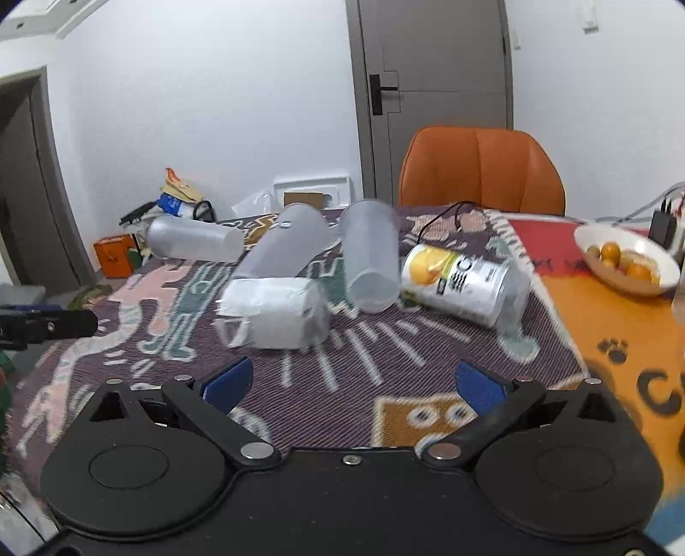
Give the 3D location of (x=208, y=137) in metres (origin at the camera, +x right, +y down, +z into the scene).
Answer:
(-0.886, -0.894, 1.690)

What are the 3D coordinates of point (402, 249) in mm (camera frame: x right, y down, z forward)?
(74, -46, 458)

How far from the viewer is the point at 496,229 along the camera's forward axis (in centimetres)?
48.6

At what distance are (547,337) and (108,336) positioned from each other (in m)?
0.521

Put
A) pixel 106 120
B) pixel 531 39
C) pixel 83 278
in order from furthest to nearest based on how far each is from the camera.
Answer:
pixel 83 278 > pixel 106 120 > pixel 531 39

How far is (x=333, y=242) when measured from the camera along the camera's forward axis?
1.534 feet

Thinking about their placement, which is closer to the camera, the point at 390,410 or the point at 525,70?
the point at 390,410

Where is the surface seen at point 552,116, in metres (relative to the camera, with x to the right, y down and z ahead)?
(0.871, -0.718, 1.045)

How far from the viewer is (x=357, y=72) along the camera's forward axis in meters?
1.440

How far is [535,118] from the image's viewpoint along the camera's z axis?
3.933 ft

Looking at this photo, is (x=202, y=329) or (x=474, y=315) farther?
(x=202, y=329)

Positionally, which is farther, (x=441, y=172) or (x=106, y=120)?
(x=106, y=120)

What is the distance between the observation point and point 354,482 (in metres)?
0.048

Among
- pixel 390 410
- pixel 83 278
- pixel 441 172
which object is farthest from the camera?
pixel 83 278

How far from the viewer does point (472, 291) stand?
0.281 metres

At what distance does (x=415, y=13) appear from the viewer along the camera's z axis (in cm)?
122.3

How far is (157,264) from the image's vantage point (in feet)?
1.680

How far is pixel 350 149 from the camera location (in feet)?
5.550

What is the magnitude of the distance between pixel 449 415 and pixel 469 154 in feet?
2.535

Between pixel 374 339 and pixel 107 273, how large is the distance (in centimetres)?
279.6

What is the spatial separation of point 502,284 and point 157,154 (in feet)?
7.369

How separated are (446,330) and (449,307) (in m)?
0.023

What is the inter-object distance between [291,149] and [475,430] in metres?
1.872
